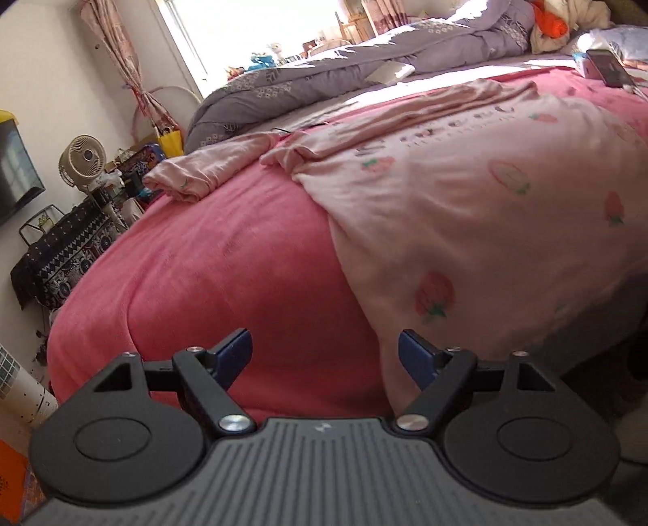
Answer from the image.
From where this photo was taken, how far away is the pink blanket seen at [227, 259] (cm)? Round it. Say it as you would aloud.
Twenty-three centimetres.
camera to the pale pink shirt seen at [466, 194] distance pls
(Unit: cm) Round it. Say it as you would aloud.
Nineteen centimetres.
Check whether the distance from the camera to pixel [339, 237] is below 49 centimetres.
Yes.
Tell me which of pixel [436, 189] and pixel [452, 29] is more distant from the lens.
Pixel [452, 29].
